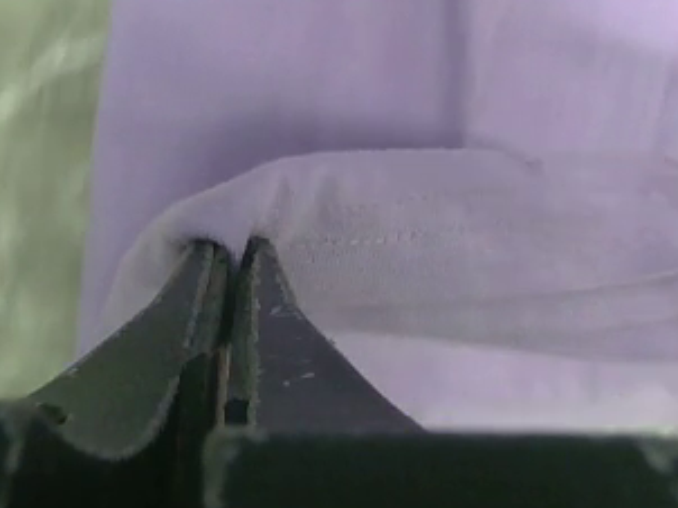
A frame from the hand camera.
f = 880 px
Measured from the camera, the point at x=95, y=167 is 25.0 cm away.
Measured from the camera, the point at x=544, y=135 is 30.4 cm away.
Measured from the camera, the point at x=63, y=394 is 8.1 cm away.
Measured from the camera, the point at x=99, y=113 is 24.5 cm away.
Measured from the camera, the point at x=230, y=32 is 25.0 cm away.
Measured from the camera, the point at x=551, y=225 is 18.0 cm away.
